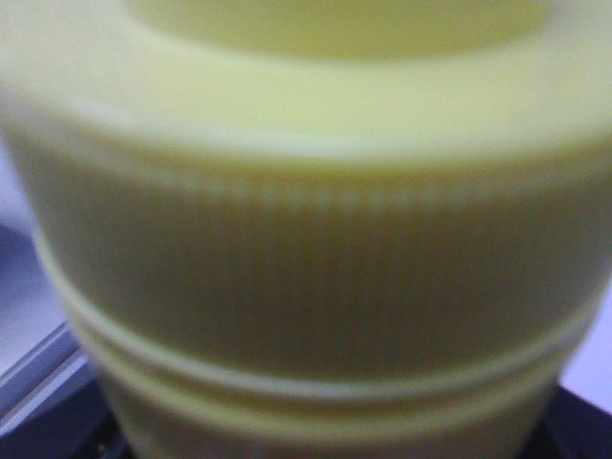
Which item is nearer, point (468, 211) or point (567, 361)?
point (468, 211)

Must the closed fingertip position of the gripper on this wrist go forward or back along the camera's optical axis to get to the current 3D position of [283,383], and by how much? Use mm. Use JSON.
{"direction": "back", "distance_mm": 34}

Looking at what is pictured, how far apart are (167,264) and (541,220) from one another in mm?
124

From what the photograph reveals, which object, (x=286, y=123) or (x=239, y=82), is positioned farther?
(x=239, y=82)

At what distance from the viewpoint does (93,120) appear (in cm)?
18.4

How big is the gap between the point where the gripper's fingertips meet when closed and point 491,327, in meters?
0.05

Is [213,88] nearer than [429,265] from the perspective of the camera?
No

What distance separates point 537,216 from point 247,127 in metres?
0.10

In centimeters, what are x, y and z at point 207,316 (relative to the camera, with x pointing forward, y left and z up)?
(9.9, 2.0, -2.0)

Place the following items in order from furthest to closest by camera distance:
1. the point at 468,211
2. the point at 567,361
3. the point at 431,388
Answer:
the point at 567,361 > the point at 468,211 > the point at 431,388

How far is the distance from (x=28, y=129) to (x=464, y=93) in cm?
18.3

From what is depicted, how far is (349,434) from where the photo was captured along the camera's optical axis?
0.08 meters

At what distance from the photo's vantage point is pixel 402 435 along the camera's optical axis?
0.234ft

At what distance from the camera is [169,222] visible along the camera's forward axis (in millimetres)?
122

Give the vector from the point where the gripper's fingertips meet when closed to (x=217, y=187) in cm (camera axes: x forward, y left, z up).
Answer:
(2.5, 2.9, 4.1)

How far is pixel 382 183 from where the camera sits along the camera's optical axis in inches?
5.21

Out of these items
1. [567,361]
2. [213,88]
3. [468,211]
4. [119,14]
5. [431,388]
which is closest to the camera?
[431,388]

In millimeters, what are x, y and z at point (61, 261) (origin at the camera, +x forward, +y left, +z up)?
(162, 82, -15)

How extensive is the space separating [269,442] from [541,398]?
5.4 cm

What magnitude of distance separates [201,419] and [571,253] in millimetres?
147

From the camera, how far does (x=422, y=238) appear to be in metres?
0.09

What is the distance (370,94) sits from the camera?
208 mm

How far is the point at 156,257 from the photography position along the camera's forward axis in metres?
0.10

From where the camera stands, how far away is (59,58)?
21.4cm

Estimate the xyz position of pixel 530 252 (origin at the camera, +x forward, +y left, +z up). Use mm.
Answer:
(155, -74, -11)

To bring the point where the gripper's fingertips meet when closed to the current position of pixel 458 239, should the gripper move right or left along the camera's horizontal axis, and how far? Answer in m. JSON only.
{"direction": "right", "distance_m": 0.030}

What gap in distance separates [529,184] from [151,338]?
12.8 cm
